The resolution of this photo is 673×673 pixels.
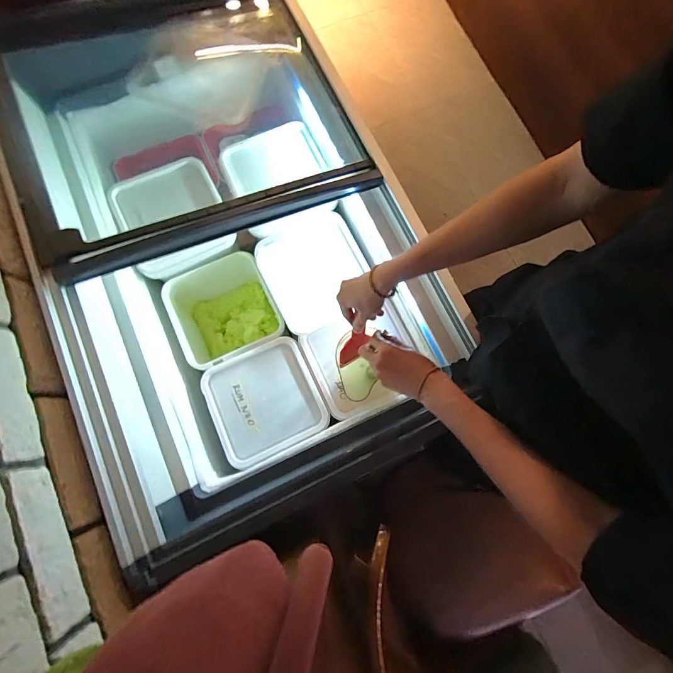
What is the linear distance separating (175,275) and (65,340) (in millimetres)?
288

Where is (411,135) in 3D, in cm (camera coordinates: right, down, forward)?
(34.5, -93.1, 162.8)

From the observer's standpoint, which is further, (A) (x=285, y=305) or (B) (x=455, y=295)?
(A) (x=285, y=305)

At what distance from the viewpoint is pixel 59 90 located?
74.8 cm

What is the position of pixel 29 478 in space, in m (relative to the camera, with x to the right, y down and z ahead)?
(-0.373, 0.173, 0.427)

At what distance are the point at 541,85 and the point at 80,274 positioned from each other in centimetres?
203.3

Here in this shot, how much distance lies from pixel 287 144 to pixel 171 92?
0.29m

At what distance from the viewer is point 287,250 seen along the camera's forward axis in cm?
81.2

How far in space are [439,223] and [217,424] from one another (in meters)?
1.26

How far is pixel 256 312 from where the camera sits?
94.5 cm

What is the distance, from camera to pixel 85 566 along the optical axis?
0.46 m

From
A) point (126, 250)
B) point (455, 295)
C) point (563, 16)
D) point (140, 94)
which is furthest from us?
point (563, 16)

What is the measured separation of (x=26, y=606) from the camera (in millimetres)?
359

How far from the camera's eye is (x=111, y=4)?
0.69 m

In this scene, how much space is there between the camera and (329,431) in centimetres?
67.9

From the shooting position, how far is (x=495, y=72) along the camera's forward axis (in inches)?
64.57

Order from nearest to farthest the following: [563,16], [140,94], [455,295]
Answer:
1. [455,295]
2. [140,94]
3. [563,16]

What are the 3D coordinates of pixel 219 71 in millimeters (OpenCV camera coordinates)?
(-268, -609, 808)

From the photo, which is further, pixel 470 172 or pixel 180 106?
pixel 470 172

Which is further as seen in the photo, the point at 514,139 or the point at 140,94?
the point at 514,139

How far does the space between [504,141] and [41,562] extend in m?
2.06

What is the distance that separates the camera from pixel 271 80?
2.840 ft

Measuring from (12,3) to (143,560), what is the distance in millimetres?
1572
